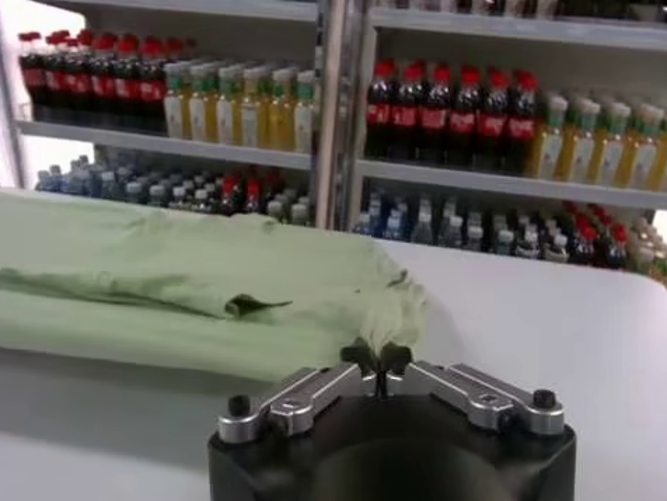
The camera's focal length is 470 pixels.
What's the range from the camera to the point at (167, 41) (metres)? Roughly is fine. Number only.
1.3
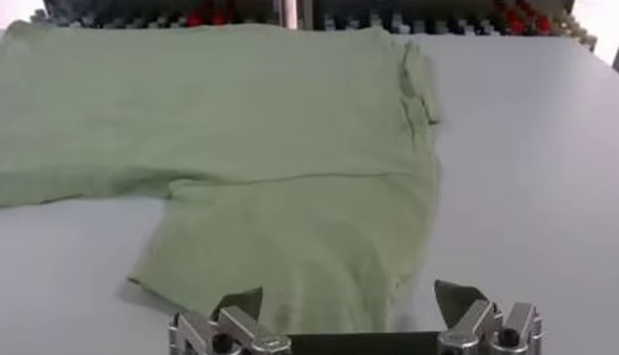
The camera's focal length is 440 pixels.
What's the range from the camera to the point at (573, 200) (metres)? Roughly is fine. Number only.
0.3
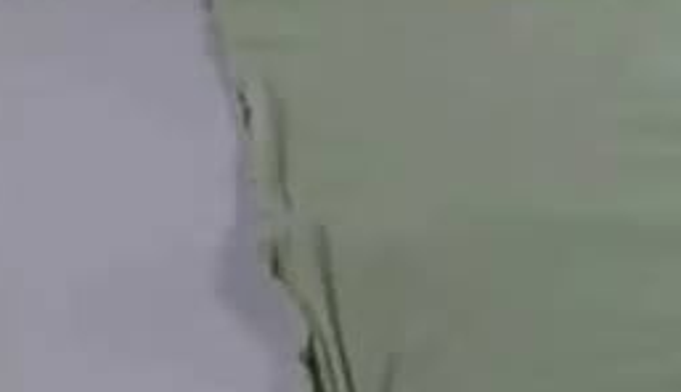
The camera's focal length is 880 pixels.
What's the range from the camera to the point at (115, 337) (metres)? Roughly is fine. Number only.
0.3
